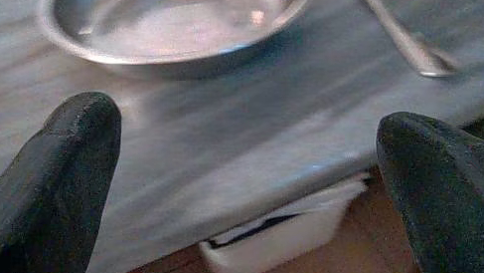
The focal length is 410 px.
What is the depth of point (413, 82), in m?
0.207
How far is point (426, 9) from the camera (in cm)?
25.0
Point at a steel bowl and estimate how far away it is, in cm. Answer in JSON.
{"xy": [183, 4], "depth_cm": 27.1}
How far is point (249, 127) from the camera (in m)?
0.194
